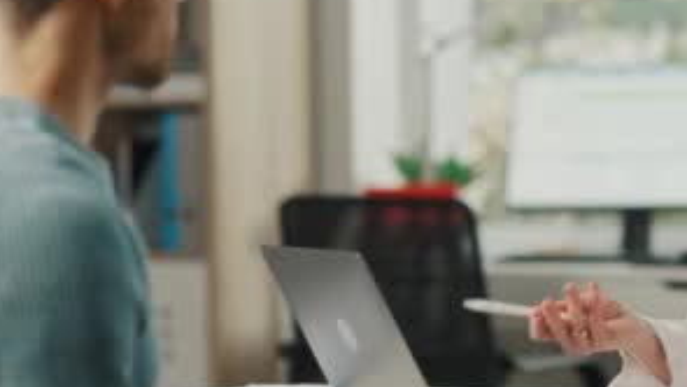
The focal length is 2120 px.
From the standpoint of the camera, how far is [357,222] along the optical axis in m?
4.38

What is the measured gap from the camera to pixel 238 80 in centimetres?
485

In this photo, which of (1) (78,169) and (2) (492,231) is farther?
(2) (492,231)

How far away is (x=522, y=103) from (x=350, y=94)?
1.34 feet

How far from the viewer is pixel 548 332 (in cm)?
250

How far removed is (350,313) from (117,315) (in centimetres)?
96

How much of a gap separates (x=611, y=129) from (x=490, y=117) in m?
0.49

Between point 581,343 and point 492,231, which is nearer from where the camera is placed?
point 581,343

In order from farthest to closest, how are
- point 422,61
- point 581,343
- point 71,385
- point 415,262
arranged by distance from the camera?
point 422,61 > point 415,262 > point 581,343 > point 71,385

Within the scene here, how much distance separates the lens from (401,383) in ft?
7.68

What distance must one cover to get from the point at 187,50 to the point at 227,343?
70 centimetres

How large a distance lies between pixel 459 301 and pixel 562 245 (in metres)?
0.78

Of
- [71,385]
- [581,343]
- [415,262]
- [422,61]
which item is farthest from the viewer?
[422,61]

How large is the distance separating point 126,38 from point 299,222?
2.88 metres

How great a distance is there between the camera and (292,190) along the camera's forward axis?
501 centimetres

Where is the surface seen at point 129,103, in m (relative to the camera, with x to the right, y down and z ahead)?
(-0.50, -0.21, 4.96)

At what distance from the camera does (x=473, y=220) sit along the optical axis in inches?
167

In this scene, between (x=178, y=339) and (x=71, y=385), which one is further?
(x=178, y=339)

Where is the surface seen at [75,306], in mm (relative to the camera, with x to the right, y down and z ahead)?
(-173, 73, 1386)

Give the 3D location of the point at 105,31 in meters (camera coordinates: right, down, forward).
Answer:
(-0.17, -0.12, 1.56)

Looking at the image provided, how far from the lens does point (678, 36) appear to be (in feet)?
16.6

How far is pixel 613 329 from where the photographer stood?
2.53 metres

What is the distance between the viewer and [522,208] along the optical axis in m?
4.91
